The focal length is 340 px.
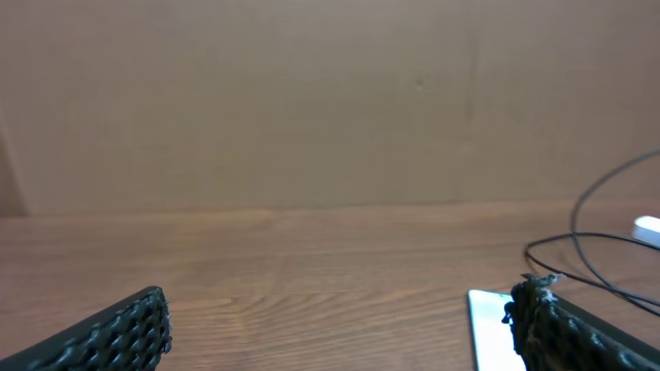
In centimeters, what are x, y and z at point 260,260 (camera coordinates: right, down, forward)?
(-10.2, 10.7, 48.4)

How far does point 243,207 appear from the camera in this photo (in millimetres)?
646

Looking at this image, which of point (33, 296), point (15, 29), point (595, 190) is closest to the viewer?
point (33, 296)

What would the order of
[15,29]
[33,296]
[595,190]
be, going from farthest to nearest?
[595,190] → [15,29] → [33,296]

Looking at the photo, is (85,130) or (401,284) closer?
(401,284)

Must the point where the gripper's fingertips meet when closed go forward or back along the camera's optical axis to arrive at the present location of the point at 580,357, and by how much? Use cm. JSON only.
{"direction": "back", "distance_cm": 2.6}

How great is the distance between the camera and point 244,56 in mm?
556

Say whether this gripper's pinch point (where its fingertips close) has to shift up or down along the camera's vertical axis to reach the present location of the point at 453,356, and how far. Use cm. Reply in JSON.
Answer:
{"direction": "down", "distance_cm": 13.4}

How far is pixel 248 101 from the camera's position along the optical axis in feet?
1.904

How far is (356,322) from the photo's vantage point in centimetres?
37.1

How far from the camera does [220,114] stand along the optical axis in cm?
58.4

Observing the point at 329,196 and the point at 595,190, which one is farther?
the point at 595,190

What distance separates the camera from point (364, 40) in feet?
1.848

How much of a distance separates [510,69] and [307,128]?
1.247 feet

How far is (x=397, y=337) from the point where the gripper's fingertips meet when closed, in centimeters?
29.3

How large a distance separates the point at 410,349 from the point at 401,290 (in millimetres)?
92

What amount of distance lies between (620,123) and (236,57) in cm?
73.4

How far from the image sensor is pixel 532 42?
0.585m

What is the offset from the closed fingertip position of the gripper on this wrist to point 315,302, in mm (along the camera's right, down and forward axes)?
(-18, 106, 306)

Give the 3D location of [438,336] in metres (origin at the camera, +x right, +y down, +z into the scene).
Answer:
(0.113, 0.159, 0.351)

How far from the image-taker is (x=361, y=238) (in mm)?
542

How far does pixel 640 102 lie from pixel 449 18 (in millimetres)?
422

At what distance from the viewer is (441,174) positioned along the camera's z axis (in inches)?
25.80

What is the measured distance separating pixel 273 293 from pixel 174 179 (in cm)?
32.7

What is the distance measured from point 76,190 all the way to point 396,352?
620mm

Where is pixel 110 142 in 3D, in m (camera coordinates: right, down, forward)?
(-0.388, -0.076, 0.585)

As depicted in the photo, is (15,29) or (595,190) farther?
(595,190)
